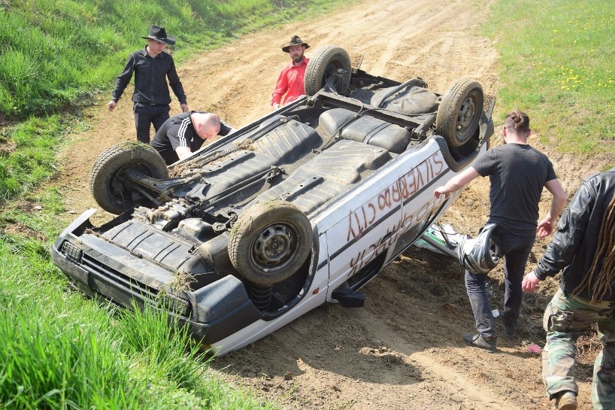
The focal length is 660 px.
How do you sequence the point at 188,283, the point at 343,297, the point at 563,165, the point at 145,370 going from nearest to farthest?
the point at 145,370
the point at 188,283
the point at 343,297
the point at 563,165

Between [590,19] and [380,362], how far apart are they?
13216 millimetres

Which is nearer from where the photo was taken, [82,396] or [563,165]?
[82,396]

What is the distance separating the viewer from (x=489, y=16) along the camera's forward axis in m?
19.5

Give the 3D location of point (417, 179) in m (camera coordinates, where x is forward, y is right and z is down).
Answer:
(6.25, 1.05, -0.24)

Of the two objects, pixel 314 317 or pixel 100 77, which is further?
pixel 100 77

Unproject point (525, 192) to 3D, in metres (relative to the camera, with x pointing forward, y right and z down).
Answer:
(5.59, 1.85, -0.11)

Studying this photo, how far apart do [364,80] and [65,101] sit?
5.04 meters

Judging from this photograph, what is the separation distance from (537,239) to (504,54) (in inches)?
289

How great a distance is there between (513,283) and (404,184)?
1319 millimetres

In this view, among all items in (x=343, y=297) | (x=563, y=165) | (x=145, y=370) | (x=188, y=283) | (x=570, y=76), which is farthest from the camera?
(x=570, y=76)

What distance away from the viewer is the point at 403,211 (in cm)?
621

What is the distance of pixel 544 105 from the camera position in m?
10.4

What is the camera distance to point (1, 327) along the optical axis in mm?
3198

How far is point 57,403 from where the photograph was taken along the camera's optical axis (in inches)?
120

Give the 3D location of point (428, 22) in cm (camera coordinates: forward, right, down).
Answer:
(1870, 342, -516)

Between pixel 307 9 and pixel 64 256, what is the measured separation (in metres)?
16.4

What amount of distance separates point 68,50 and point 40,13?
1222 millimetres

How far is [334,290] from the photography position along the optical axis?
5854mm

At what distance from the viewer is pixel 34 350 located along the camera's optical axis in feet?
10.3

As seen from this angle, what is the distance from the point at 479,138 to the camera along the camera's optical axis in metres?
7.12

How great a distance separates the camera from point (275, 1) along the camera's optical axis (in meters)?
19.8

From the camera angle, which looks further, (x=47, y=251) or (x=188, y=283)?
(x=47, y=251)
